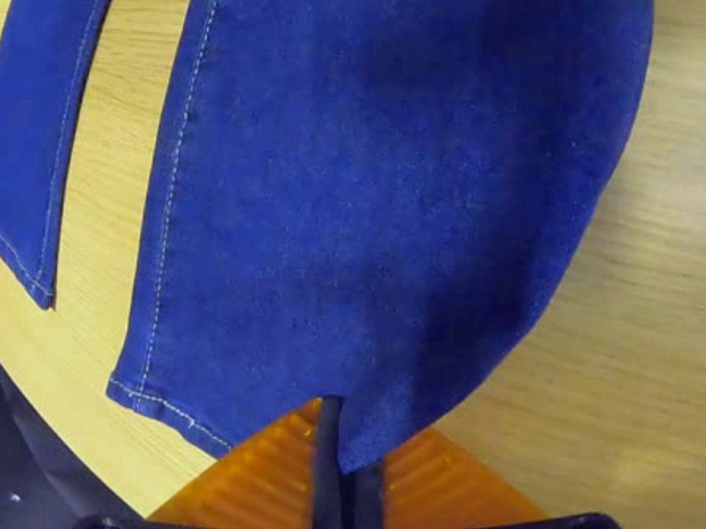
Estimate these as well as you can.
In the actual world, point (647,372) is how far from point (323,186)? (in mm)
Somewhere around 114 mm.

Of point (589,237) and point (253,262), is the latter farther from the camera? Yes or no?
Yes.

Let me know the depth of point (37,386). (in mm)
Somewhere near 305 mm.

